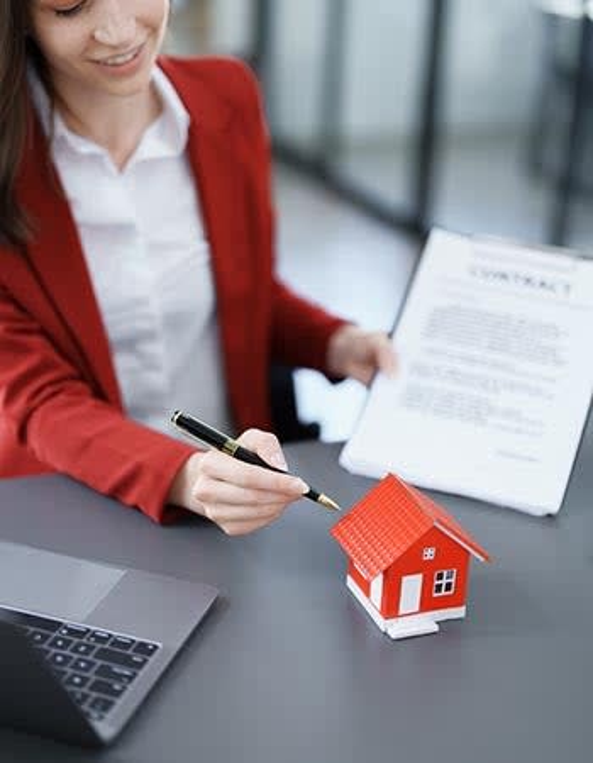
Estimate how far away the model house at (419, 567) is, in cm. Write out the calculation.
Edges: (354, 504), (464, 617)
True span ≈ 14.6 cm
Span in pixels = √((464 - 354)² + (617 - 504)²) = 158 px
Focal length ≈ 1220 px
Distance from the camera = focal length × true span / span in pixels = 1220 × 14.6 / 158 = 112.7 cm
